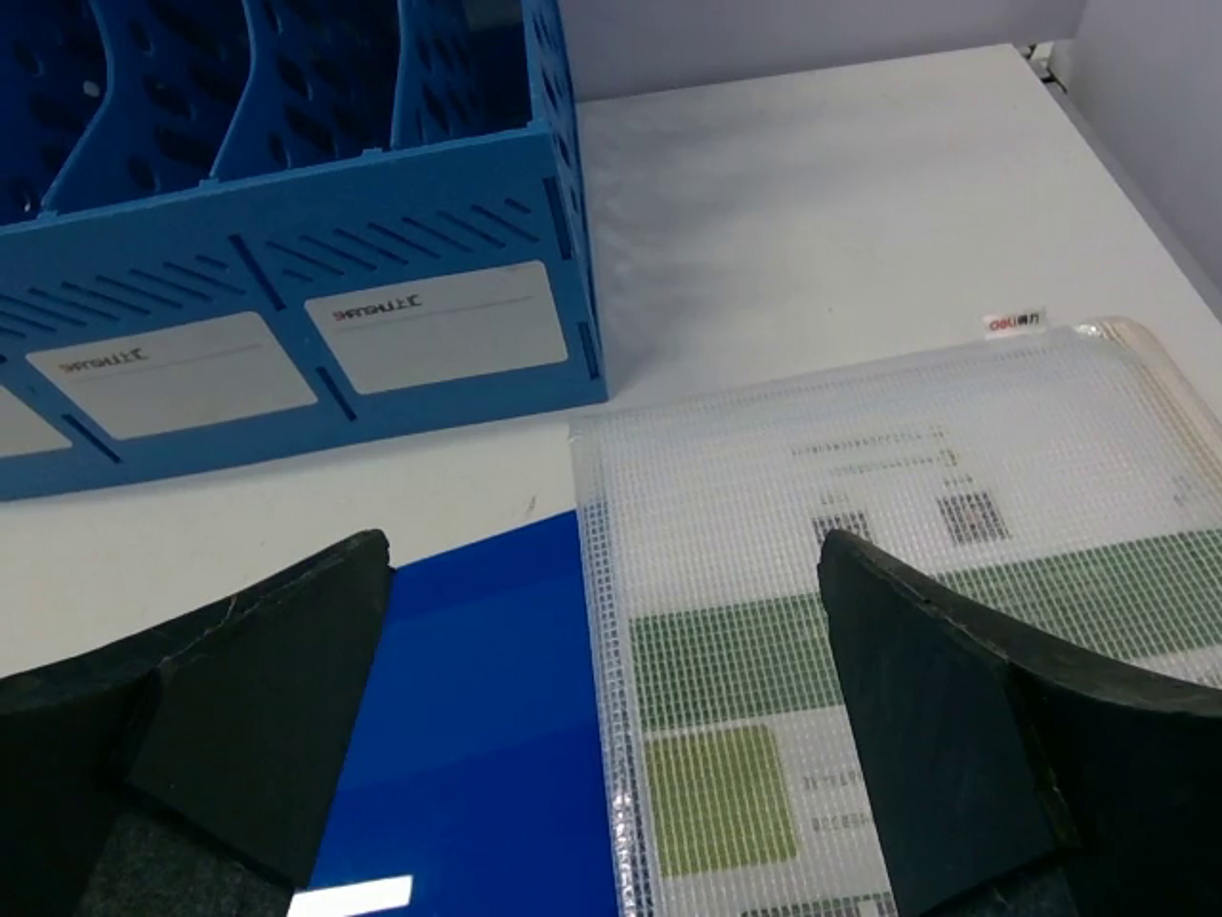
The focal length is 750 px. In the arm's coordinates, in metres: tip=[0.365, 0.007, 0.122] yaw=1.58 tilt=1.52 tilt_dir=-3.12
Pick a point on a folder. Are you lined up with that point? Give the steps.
Folder: pixel (478, 726)
Spot straight below the gripper: (655, 719)
Error right in the image ≈ -0.058 m
Error up in the image ≈ 0.001 m
Image right, in the arm's axes = (cos(yaw), sin(yaw)) = (cos(1.58), sin(1.58)) = (-0.009, 1.000)
Image up, in the arm's axes = (-sin(yaw), cos(yaw)) = (-1.000, -0.009)
Move = error right × image right + error up × image up = -0.058 × (-0.009, 1.000) + 0.001 × (-1.000, -0.009) = (0.000, -0.058) m
Target = tip + move = (0.365, 0.007) + (0.000, -0.058) = (0.365, -0.051) m
Length of the move = √(0.000² + (-0.058)²) = 0.058 m
Lined up (within 0.02 m)? 0.058 ≥ 0.02, so no
